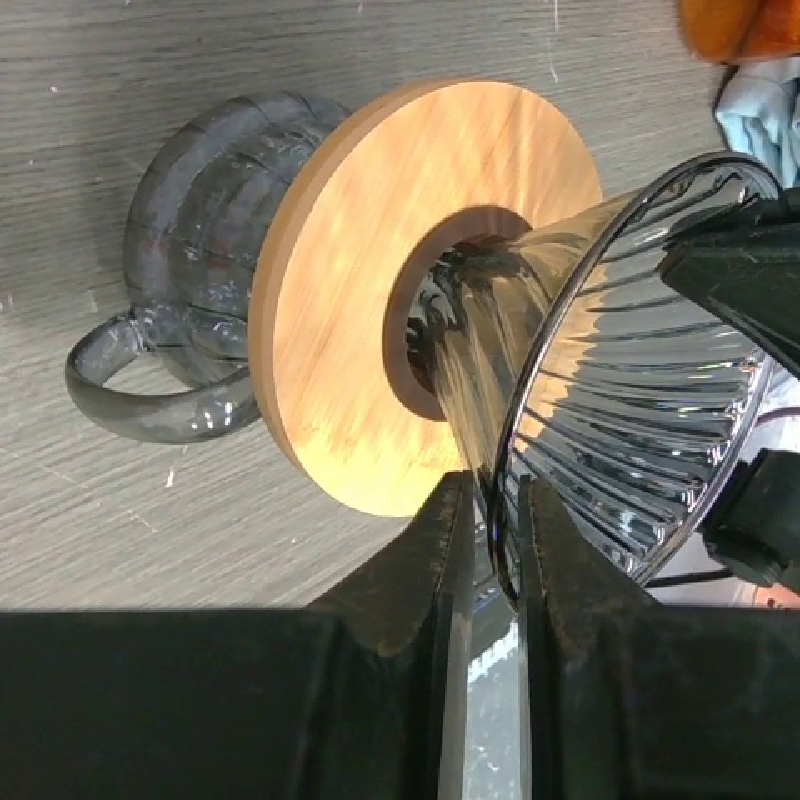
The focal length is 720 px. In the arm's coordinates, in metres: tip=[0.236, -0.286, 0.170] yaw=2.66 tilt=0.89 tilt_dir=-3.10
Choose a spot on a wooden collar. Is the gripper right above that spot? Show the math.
Wooden collar: at (344, 284)
Going straight down, the gripper lands at: (352, 418)
Error right in the image ≈ 0.001 m
Error up in the image ≈ 0.035 m
Image right, in the arm's axes = (cos(yaw), sin(yaw)) = (cos(2.66), sin(2.66)) = (-0.886, 0.463)
Image up, in the arm's axes = (-sin(yaw), cos(yaw)) = (-0.463, -0.886)
Move = error right × image right + error up × image up = 0.001 × (-0.886, 0.463) + 0.035 × (-0.463, -0.886) = (-0.017, -0.031) m
Goal = tip + move = (0.236, -0.286) + (-0.017, -0.031) = (0.219, -0.317) m
Distance to move = √((-0.017)² + (-0.031)²) = 0.035 m
Lined up (within 0.02 m)? 0.035 ≥ 0.02, so no
